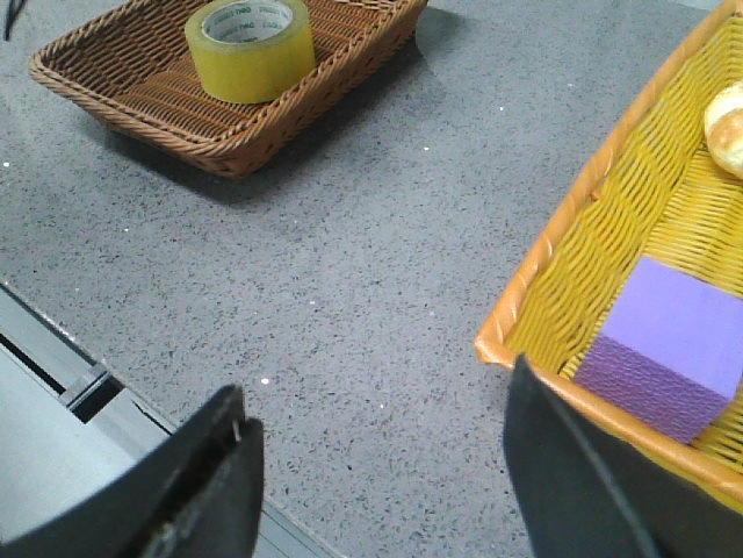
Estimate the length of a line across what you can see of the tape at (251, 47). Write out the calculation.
True size ≈ 10.7 cm
Edge pixels: (190, 51), (314, 51)
Apparent size = 314 − 190 = 124 px
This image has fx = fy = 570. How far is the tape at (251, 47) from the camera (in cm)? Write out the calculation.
Distance from the camera = focal length × true size ÷ apparent size = 570 × 10.7 ÷ 124 = 49.2 cm
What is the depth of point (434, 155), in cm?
47.7
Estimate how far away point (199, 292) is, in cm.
39.7
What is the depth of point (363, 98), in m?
0.54
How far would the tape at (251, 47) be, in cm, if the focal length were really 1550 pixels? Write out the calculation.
Distance from the camera = focal length × true size ÷ apparent size = 1550 × 10.7 ÷ 124 = 133.8 cm
